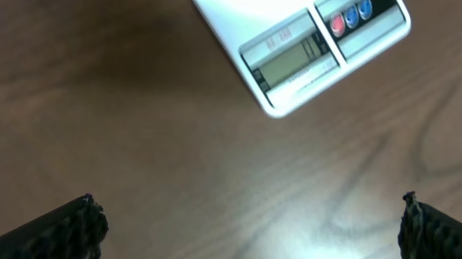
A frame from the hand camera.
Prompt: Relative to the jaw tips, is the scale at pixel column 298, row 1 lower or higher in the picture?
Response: higher

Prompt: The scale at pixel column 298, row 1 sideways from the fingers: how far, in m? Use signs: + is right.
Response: 0.035

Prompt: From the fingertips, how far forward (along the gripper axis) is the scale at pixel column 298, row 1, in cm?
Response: 19.3

